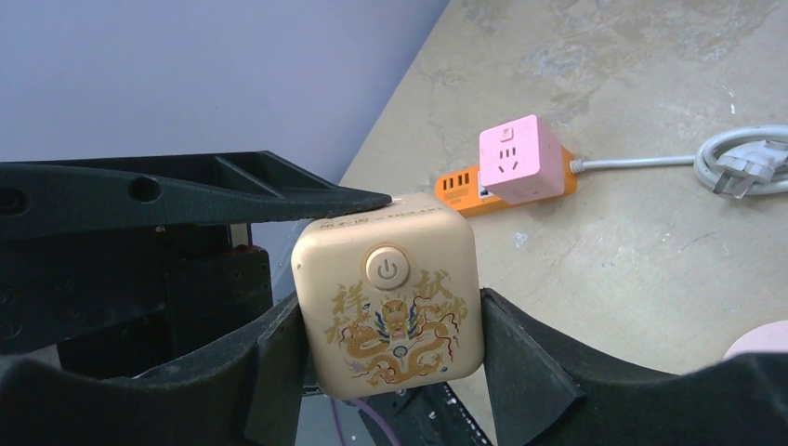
If pixels are streamed from the bottom row upward, does the tan cube adapter @ (384, 260) arrive after the orange power strip @ (461, 192)? -> no
If the camera photo were rotated 180 degrees, which side of the tan cube adapter @ (384, 260) would the white plug @ (751, 163) appear on: left or right? -> left
Which way would a fan aimed from the white plug @ (751, 163) at the orange power strip @ (461, 192) push the air, right or left as seen by the camera? -> left
To drag a selection box from the center of the tan cube adapter @ (384, 260) to the center of the white plug @ (751, 163) in top-origin pixel coordinates, would the y displacement be negative or positive? -> negative
Applying a synthetic depth-of-field filter focused right near the lens, which would lose less detail, the tan cube adapter @ (384, 260) or the orange power strip @ (461, 192)? -> the tan cube adapter
